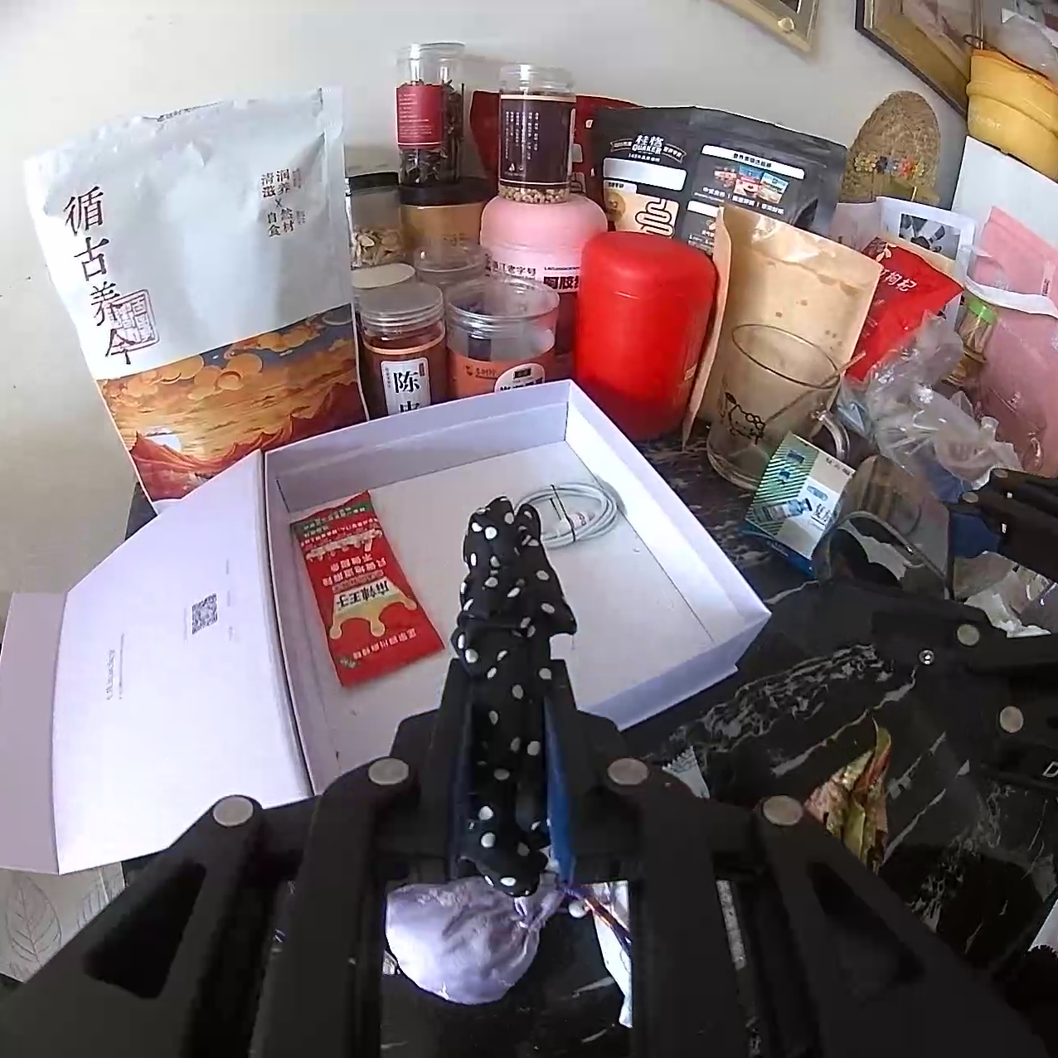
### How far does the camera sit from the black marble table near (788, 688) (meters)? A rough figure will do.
Maybe 0.26 meters.

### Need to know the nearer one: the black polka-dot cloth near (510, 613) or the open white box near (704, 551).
The black polka-dot cloth, by the look of it.

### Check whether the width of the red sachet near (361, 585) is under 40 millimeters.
no

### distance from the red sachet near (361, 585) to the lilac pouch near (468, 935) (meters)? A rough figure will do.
Roughly 0.20 meters in a straight line.

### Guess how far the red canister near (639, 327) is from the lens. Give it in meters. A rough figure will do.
Its depth is about 0.33 meters.

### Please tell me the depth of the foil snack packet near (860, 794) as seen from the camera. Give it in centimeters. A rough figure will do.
Maybe 16 centimeters.

